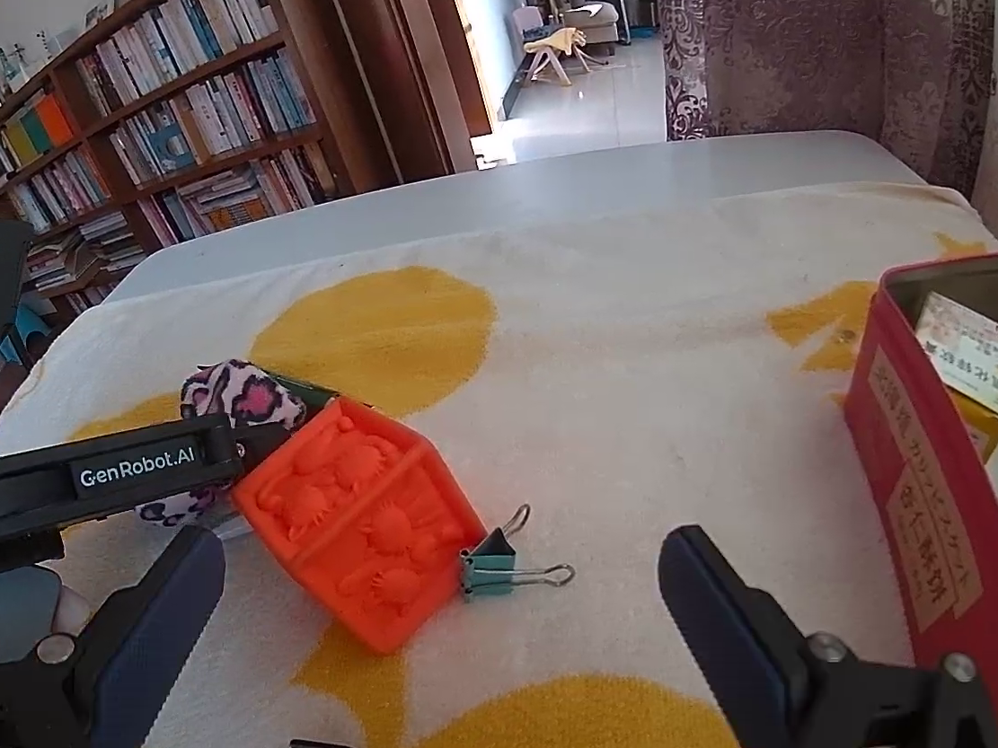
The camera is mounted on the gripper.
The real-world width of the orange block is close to 53 mm.
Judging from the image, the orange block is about 74 mm long.
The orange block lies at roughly 146 mm from the camera.
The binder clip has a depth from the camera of 161 mm.
